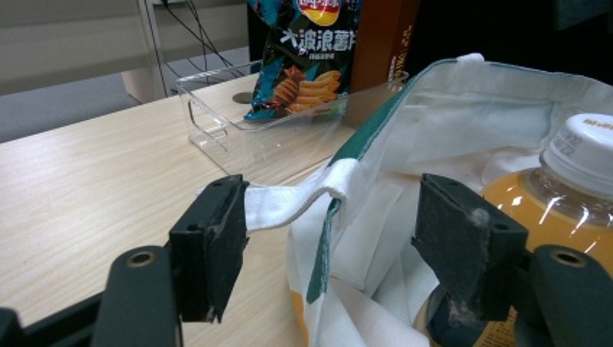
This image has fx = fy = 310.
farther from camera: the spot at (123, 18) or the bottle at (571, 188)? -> The spot at (123, 18)
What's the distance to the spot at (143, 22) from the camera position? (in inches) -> 55.8 in
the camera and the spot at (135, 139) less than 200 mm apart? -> No
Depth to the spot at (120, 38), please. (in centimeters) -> 139.4 cm
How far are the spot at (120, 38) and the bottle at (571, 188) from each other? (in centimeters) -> 169.4 cm
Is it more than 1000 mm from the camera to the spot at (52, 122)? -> Yes
